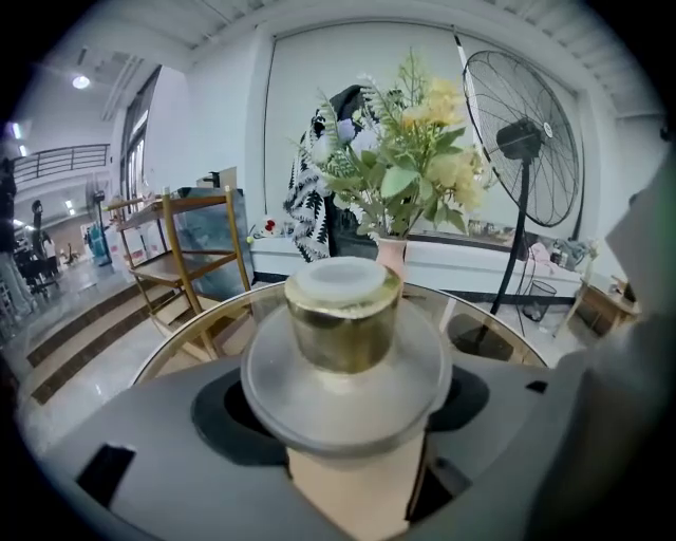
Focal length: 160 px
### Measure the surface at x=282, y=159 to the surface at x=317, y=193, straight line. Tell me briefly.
Estimated: 36.8 inches.

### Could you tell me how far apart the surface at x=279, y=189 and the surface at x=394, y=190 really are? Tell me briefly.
Just about 54.7 inches.

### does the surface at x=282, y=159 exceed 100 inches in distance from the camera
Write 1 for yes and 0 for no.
0

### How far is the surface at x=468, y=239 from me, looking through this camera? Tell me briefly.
Somewhere near 43.3 inches.

